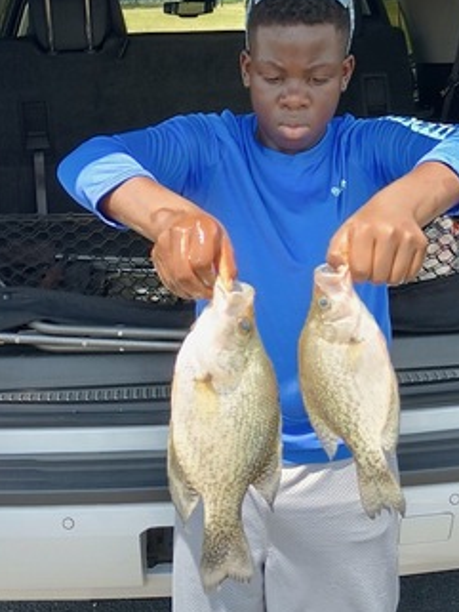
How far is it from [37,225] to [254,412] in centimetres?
154

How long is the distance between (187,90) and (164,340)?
185cm

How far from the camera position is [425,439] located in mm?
2284

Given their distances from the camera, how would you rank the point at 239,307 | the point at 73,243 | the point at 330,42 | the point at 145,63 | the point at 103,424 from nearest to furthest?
the point at 239,307
the point at 330,42
the point at 103,424
the point at 73,243
the point at 145,63

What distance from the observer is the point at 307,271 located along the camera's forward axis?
6.13 feet

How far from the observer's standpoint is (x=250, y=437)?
1487 mm

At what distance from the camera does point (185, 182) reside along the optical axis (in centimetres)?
194

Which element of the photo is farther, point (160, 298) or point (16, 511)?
point (160, 298)

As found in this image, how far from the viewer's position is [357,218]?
59.9 inches

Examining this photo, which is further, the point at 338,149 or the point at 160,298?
the point at 160,298

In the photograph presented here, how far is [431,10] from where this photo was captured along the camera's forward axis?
4.36 m

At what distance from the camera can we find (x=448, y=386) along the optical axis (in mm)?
2391

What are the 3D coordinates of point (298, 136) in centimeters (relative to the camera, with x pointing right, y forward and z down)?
(13, 186, -32)

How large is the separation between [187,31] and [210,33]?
208 millimetres

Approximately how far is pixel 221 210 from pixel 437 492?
0.78 metres

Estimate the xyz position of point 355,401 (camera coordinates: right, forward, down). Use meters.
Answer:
(0.18, 1.45, 0.13)

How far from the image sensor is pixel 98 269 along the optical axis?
2.93 m

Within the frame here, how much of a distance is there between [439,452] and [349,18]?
96 centimetres

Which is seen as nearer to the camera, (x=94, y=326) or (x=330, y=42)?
(x=330, y=42)

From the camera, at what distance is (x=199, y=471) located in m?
1.52

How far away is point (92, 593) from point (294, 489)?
1.85 ft

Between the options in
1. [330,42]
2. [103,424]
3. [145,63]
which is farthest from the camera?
[145,63]

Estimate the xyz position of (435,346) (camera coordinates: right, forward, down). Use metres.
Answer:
(0.52, 2.56, 0.10)
